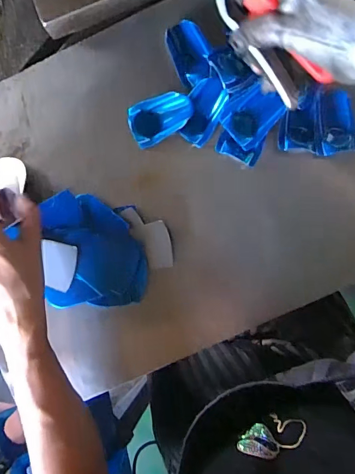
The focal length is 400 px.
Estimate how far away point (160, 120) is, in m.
0.410
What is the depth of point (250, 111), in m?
0.383
